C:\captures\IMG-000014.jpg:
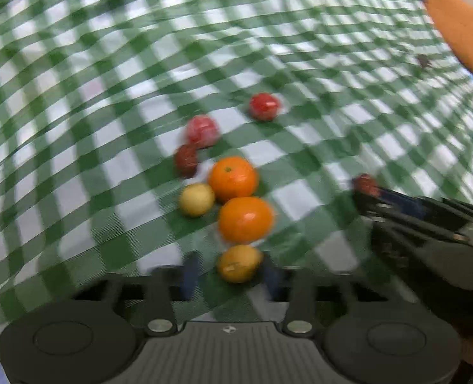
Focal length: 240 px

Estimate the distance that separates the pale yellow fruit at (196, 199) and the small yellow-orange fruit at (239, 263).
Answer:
58 millimetres
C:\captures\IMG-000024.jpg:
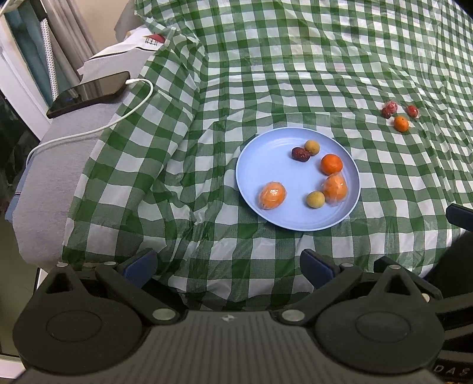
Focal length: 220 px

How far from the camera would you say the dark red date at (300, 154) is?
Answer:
350 millimetres
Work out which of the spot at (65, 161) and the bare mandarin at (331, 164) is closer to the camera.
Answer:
The spot at (65, 161)
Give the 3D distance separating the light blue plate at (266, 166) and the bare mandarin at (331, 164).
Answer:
109 millimetres
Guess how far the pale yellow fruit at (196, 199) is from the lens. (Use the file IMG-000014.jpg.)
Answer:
174 millimetres
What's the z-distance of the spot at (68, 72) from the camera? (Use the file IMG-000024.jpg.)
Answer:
567 millimetres
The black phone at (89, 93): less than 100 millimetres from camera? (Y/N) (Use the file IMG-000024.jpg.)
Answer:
N
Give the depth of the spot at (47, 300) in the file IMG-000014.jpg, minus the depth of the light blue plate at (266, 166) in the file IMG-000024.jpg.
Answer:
-226 millimetres
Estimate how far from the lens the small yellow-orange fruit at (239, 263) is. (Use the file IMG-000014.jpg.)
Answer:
145 millimetres
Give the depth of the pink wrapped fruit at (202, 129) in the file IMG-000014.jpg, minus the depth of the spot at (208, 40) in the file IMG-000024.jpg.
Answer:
-314 millimetres
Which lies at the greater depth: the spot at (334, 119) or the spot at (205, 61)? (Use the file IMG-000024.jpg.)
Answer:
The spot at (205, 61)
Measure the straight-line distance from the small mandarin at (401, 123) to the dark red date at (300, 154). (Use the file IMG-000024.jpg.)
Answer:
277 millimetres
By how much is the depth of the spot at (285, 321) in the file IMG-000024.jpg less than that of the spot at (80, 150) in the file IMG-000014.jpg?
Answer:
161 millimetres
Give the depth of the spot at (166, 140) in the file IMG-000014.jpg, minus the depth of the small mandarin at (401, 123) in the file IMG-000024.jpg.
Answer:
-132 millimetres
